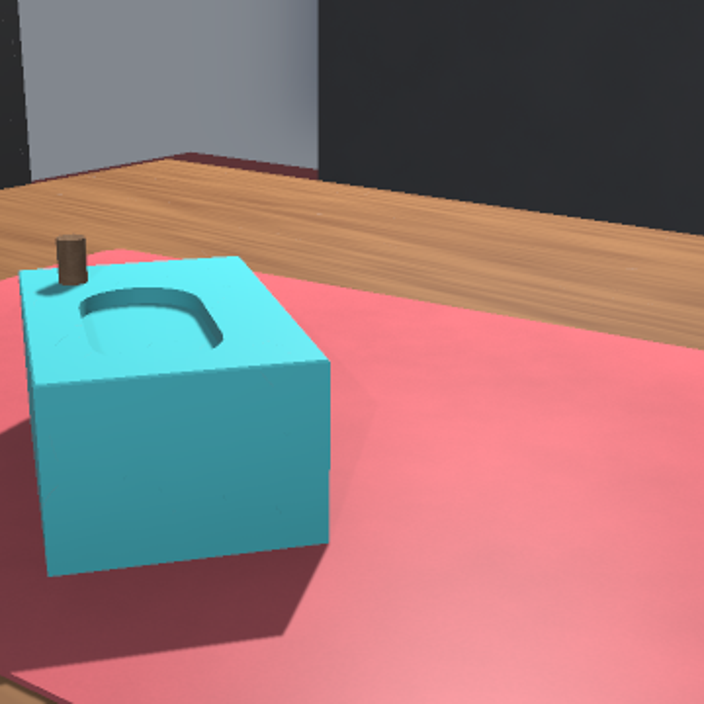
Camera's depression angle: 19 degrees
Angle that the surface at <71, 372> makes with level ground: 1 degree
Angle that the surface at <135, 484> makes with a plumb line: 0 degrees
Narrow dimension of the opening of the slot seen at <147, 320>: 3 centimetres
